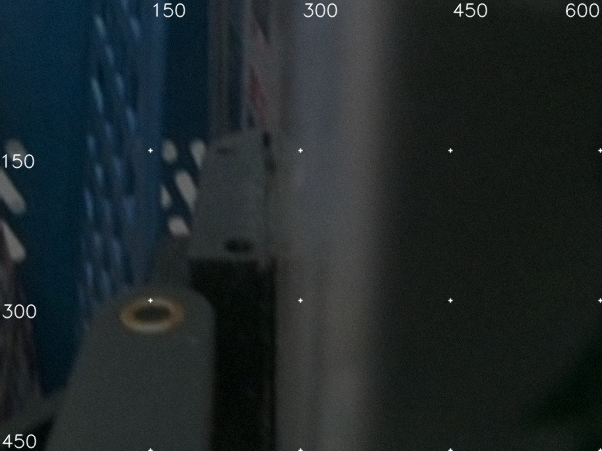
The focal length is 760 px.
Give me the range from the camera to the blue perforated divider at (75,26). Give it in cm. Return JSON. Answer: {"result_cm": 22}
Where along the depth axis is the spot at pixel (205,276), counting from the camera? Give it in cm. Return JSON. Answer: {"result_cm": 9}
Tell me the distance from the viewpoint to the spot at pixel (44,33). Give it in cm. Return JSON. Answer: {"result_cm": 21}
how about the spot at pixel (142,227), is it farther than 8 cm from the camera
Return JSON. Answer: {"result": true}
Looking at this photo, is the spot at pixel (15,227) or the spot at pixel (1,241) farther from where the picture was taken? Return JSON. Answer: {"result": "spot at pixel (15,227)"}
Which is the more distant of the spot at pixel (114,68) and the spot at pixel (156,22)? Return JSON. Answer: {"result": "spot at pixel (114,68)"}
